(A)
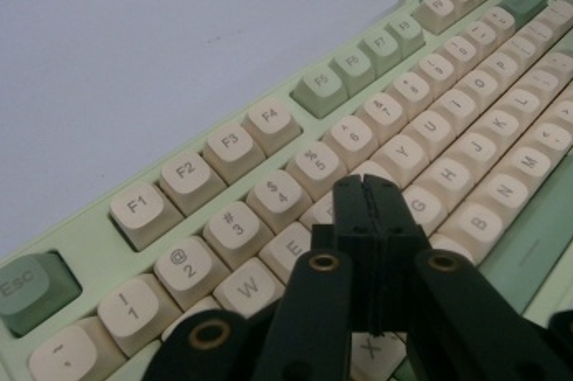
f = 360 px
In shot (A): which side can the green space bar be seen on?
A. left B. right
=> B. right
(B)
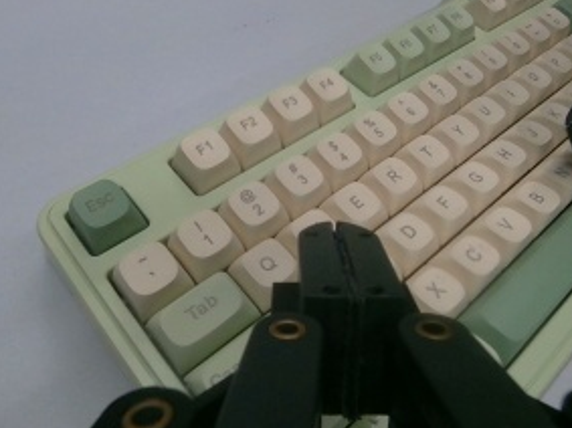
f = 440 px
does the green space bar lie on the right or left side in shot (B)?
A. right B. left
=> A. right
